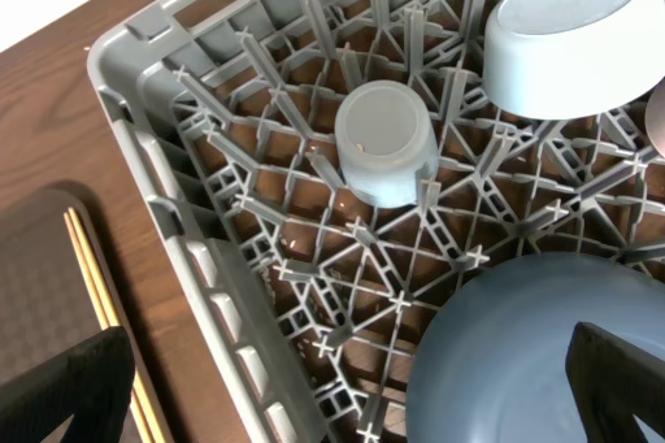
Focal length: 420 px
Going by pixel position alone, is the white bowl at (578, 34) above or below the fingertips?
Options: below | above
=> above
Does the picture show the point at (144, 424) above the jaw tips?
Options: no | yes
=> no
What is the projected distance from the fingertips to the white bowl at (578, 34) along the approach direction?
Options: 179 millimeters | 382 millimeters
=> 179 millimeters
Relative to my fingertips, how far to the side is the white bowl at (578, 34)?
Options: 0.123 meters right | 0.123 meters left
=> 0.123 meters right
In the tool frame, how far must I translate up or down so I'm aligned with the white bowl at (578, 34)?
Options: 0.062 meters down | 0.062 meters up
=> 0.062 meters up
